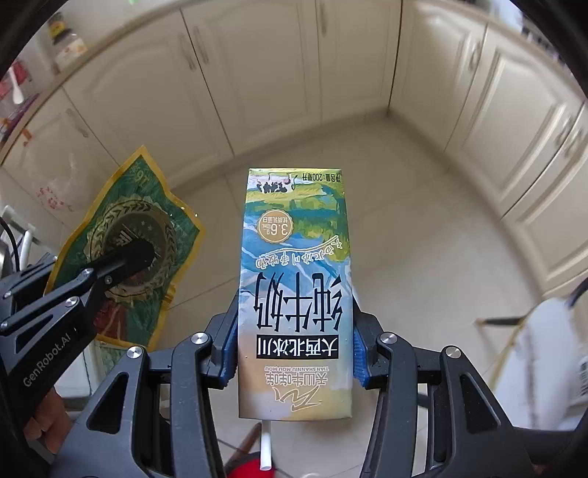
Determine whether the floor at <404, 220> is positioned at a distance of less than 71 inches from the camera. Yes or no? Yes
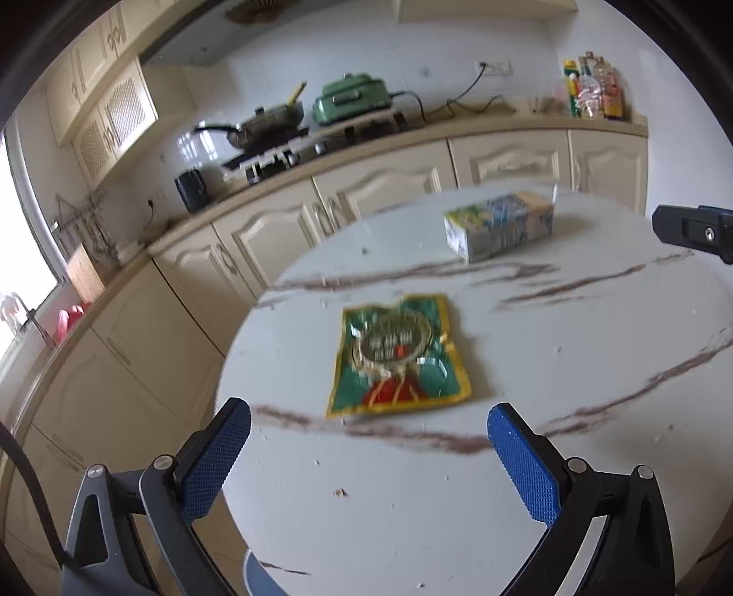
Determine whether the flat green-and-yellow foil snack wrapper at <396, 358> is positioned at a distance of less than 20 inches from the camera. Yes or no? Yes
